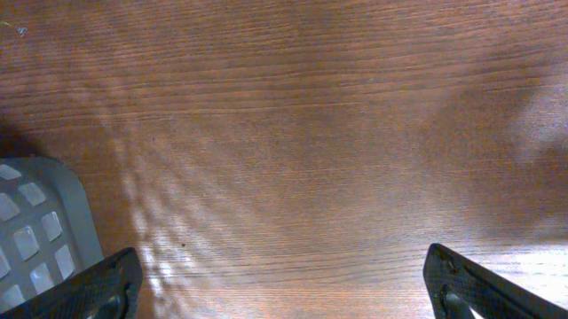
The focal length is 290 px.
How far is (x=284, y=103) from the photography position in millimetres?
227

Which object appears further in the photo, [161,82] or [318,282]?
[318,282]

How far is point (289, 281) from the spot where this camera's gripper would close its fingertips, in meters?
0.203

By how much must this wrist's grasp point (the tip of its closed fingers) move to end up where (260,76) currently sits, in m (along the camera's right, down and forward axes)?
(-0.018, -0.098, 0.128)

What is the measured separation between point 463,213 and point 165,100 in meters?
0.266

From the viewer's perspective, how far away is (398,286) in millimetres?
269

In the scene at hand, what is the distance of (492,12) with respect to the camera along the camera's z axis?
7.66 inches

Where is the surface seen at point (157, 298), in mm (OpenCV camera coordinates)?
(-136, 147, 303)

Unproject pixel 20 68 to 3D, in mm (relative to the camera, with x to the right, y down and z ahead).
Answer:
(-223, -77, 240)

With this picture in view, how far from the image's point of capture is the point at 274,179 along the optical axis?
248 millimetres

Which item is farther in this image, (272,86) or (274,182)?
(274,182)

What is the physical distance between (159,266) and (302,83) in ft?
0.750

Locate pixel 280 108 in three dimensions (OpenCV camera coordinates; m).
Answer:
(-0.004, -0.041, 0.229)

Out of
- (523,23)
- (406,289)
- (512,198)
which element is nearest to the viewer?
(523,23)

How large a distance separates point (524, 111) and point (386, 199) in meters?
0.120

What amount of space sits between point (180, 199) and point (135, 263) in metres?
0.179

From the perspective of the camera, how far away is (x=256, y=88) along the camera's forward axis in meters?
0.226

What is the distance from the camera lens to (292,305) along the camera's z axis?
0.947 ft

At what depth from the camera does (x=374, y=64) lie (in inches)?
8.34

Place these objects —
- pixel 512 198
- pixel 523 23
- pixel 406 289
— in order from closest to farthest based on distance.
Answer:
pixel 523 23 < pixel 512 198 < pixel 406 289

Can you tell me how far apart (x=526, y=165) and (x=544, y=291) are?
0.125 meters

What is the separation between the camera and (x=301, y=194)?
9.84 inches

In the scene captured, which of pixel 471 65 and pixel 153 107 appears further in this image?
pixel 153 107

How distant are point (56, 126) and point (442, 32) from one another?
324mm

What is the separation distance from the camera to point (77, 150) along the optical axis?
25.9cm

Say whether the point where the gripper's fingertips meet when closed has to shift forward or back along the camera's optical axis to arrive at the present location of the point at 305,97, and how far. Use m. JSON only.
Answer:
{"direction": "forward", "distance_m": 0.129}

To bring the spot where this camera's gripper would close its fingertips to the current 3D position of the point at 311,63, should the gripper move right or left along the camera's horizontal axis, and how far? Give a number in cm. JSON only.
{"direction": "right", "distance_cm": 2.1}
